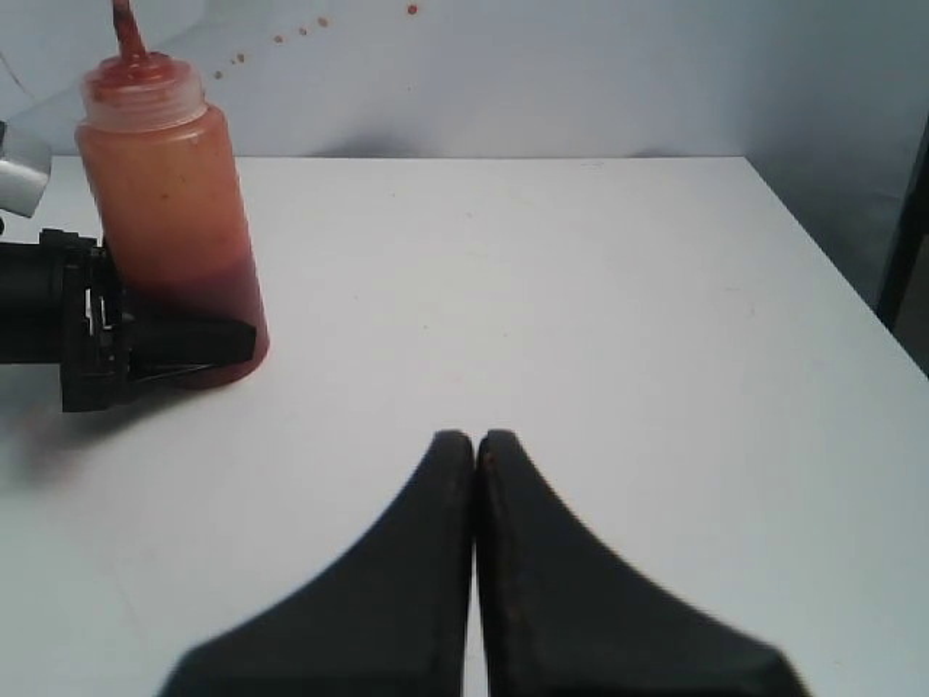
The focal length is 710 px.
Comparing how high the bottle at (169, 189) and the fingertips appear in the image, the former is higher.
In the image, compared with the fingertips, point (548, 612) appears lower.
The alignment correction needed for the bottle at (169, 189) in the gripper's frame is 14.7 centimetres left and 0.8 centimetres up.
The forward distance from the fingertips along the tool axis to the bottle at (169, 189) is 26.4 centimetres.
